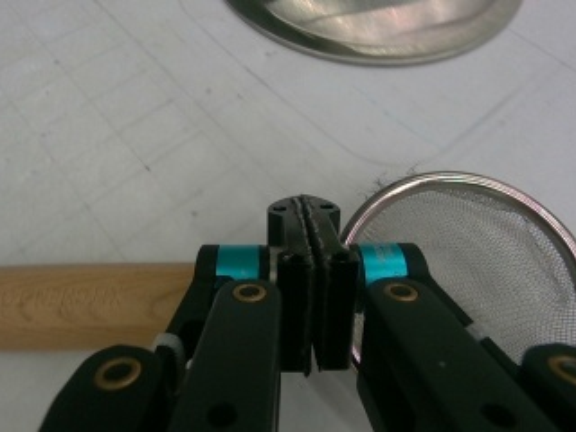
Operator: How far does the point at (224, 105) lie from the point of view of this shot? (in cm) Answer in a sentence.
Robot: The point at (224, 105) is at a depth of 14.7 centimetres.
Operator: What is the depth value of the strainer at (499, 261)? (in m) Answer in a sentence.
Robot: The z-distance from the camera to the strainer at (499, 261) is 0.104 metres.
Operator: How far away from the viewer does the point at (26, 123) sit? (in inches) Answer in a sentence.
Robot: The point at (26, 123) has a depth from the camera of 5.4 inches.
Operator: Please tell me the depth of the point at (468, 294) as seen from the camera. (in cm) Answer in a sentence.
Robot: Looking through the camera, the point at (468, 294) is about 10.2 centimetres away.
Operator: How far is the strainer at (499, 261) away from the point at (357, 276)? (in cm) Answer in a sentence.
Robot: The distance separating the strainer at (499, 261) and the point at (357, 276) is roughly 5.0 centimetres.
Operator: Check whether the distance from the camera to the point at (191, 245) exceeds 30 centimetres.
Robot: no
